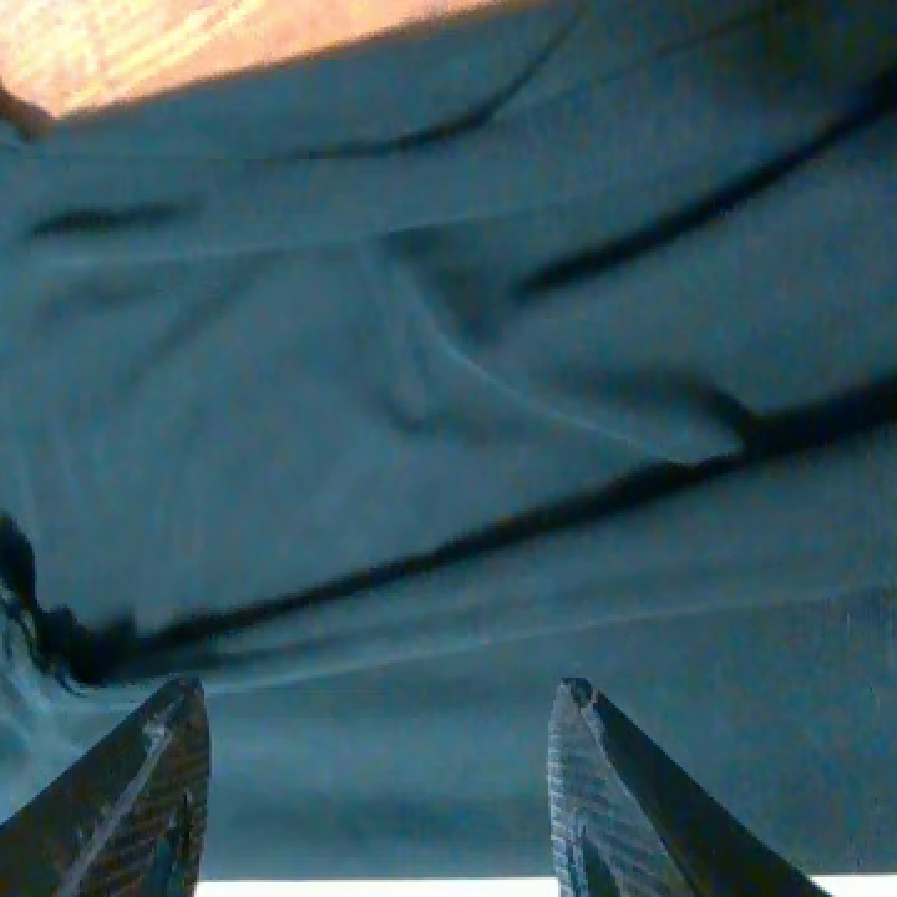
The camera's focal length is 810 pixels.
Operator: To point the jaws dead-on at the black garment near (584,337), how much should they move horizontally and vertically in the gripper's own frame?
Robot: 55 mm to the right and 6 mm up
Operator: How far away along the pointing direction is the black garment near (584,337) from the gripper fingertips?
Robot: 142 mm
